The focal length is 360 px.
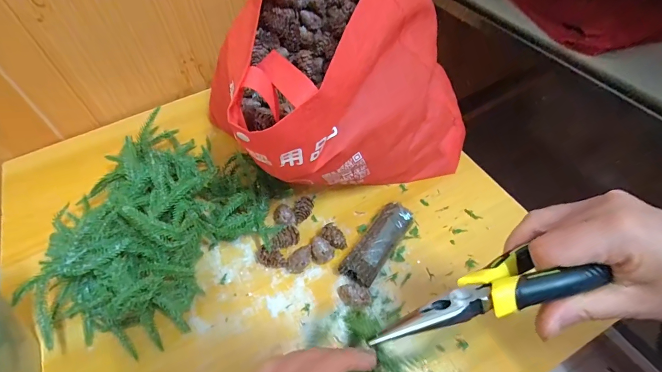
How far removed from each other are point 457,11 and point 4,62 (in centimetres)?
74.8

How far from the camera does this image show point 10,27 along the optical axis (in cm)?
45.2

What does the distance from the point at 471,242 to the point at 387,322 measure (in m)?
0.143

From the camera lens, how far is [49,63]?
1.652ft

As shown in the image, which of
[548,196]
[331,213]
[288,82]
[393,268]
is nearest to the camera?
[288,82]

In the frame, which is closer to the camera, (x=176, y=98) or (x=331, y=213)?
(x=331, y=213)

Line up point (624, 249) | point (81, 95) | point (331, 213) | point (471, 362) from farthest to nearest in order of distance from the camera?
point (81, 95) > point (331, 213) > point (471, 362) > point (624, 249)

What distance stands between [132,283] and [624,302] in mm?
384

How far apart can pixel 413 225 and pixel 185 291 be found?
0.273 m

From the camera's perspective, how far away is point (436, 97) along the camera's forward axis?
454 millimetres

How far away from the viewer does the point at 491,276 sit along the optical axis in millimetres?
205

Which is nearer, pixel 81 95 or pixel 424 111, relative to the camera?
pixel 424 111

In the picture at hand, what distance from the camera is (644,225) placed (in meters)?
0.182

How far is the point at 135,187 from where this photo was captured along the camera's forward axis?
431 mm

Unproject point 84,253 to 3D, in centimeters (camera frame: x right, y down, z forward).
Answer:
(-24.5, 6.7, 36.1)

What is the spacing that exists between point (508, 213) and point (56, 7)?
0.632m

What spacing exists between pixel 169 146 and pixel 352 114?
0.314 meters

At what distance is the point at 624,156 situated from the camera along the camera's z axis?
1.823 ft

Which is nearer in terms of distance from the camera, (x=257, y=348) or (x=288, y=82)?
(x=288, y=82)

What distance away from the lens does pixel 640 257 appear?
17.7 cm

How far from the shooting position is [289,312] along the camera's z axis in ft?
1.281

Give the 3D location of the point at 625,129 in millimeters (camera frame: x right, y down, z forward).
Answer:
(427, -81, 525)

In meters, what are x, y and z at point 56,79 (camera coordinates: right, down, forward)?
(-0.394, -0.154, 0.521)
